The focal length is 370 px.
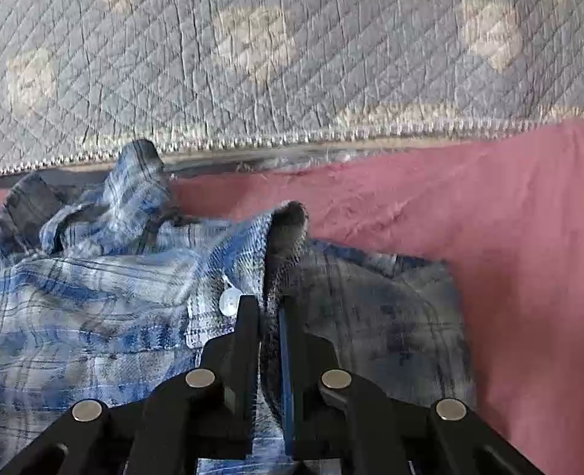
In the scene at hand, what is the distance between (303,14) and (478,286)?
12.68 inches

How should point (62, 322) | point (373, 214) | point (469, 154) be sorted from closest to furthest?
point (62, 322)
point (373, 214)
point (469, 154)

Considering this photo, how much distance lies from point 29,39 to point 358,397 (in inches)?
20.09

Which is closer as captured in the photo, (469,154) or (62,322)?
(62,322)

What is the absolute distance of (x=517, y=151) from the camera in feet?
1.072

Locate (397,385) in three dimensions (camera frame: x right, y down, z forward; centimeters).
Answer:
(5.6, 7.9, 18.0)

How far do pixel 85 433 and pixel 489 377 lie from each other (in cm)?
21.3

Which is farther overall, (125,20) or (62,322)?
(125,20)

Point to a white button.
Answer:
(229, 302)

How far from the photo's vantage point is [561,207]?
0.832 feet

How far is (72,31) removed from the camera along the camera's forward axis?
1.091ft

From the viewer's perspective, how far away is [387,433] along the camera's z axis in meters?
0.061

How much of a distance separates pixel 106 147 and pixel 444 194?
35.3cm

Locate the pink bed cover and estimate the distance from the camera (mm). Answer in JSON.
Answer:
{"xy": [571, 285], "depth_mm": 211}

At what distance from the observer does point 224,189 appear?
13.52 inches

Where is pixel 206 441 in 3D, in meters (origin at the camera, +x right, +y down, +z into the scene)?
(-0.016, 0.041, 0.064)

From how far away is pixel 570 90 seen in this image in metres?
0.384

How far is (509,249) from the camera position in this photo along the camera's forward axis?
25.1 cm

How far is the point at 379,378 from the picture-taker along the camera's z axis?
183mm
